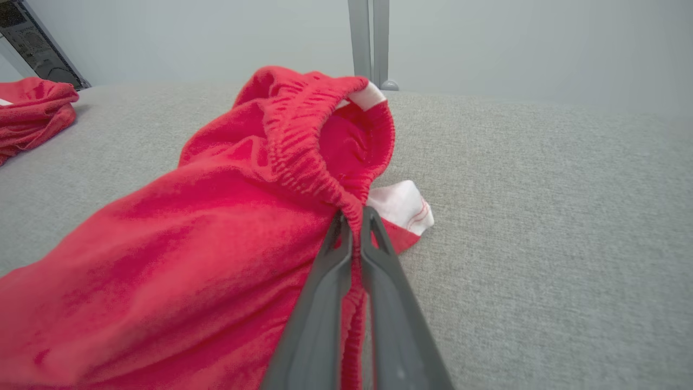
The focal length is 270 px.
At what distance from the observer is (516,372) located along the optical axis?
114 mm

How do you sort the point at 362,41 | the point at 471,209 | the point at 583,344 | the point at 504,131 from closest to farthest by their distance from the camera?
the point at 583,344, the point at 471,209, the point at 504,131, the point at 362,41

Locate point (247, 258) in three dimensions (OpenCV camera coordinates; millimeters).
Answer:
(-35, 23, 96)

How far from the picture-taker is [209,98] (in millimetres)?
325

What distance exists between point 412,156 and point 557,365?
15.1cm

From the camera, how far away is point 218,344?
0.098 m

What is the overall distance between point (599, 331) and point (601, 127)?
0.193m

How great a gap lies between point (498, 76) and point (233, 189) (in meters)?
0.572

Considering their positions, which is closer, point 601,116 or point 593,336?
point 593,336

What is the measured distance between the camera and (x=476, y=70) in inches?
20.35

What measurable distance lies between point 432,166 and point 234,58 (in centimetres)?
64.8

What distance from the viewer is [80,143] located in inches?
11.14

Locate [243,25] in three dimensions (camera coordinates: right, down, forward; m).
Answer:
(-0.229, -0.377, 0.589)

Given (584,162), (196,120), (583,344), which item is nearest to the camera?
(583,344)

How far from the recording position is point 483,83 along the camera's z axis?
52.9cm

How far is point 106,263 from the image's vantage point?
0.093 metres

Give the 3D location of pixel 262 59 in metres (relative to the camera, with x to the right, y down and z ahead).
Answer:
(-0.199, -0.322, 0.634)

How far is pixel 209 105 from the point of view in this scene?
12.22 inches

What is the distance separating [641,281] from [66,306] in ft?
0.850

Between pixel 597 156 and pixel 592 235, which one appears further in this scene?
pixel 597 156

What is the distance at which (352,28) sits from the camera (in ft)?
1.746

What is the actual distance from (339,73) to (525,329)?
0.595 meters

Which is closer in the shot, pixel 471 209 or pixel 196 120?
pixel 471 209
